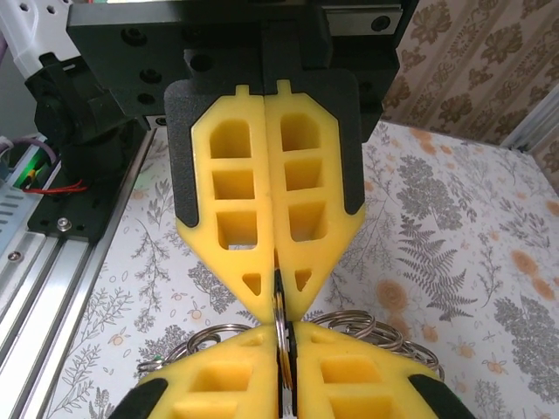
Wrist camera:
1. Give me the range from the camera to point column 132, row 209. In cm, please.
39.3
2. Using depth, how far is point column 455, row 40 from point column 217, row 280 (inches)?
22.9
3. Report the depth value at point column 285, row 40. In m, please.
0.094
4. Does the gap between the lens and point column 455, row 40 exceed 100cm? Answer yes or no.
No
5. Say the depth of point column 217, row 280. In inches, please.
14.3
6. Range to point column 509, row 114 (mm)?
713
